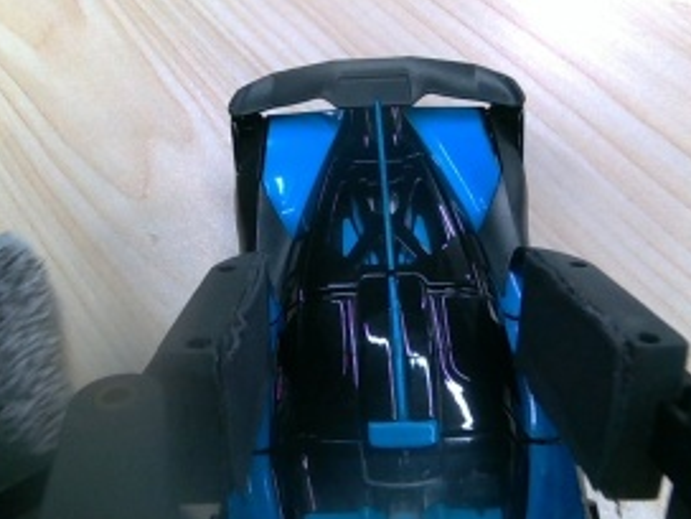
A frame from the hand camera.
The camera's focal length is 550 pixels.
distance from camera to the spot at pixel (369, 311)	3.5 in
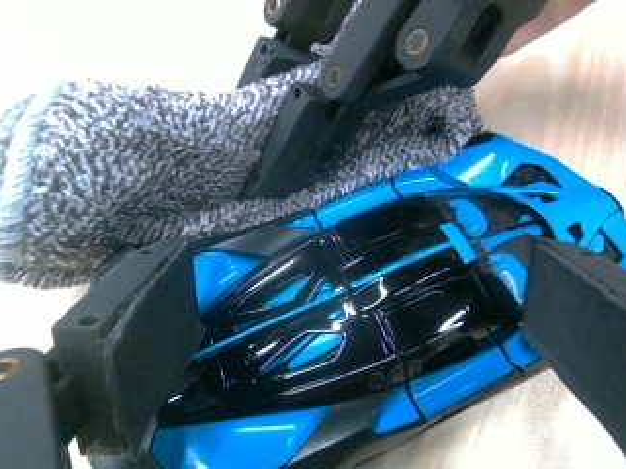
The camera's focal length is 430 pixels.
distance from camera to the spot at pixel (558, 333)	3.1 in
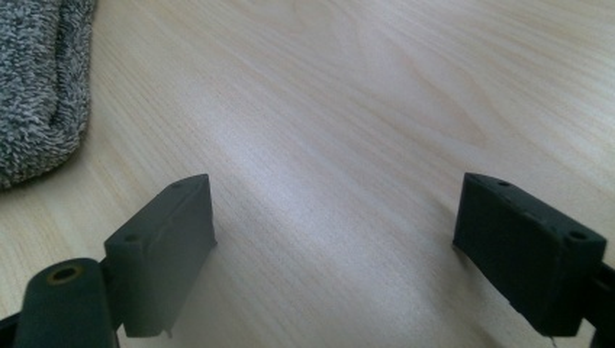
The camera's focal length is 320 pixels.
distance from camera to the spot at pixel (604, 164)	4.5 in
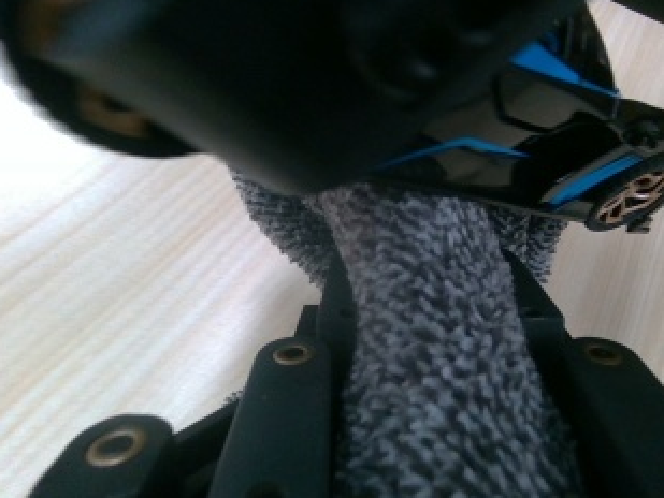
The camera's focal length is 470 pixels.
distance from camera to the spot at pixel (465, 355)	2.4 in
